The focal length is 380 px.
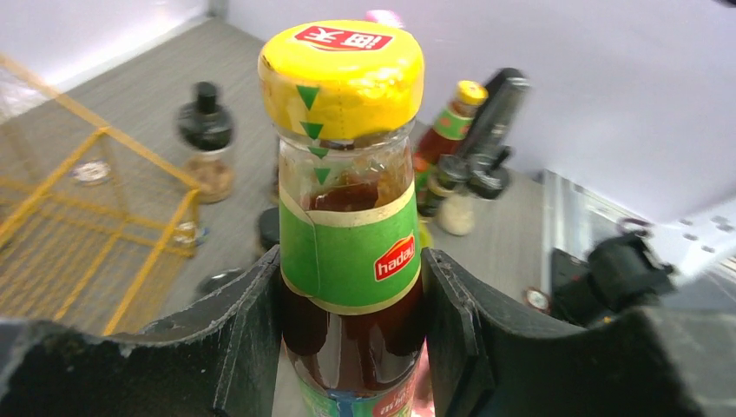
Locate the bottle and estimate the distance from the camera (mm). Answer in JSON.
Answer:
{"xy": [351, 252], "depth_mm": 86}

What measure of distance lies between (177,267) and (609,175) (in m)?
0.742

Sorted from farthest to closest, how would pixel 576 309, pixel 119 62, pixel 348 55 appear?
pixel 119 62, pixel 576 309, pixel 348 55

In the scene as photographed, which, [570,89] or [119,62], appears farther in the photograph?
[570,89]

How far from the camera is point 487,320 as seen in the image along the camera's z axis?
0.076 meters

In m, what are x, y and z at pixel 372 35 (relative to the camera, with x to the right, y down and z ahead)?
(0.001, -0.035, 0.075)

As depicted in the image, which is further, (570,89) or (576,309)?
(570,89)

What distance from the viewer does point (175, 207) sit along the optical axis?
0.437 m

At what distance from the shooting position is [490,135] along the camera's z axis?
0.506 meters

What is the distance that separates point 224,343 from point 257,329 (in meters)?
0.023

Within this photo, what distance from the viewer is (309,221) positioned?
8.3 centimetres

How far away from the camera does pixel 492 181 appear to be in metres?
0.479

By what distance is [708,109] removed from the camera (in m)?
0.586

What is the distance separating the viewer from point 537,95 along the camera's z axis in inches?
25.89

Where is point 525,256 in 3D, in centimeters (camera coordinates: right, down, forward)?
(24.4, 7.3, 57.8)

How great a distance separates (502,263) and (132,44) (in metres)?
0.674

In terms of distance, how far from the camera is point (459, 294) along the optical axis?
0.096 metres

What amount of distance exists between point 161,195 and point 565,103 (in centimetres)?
64.8
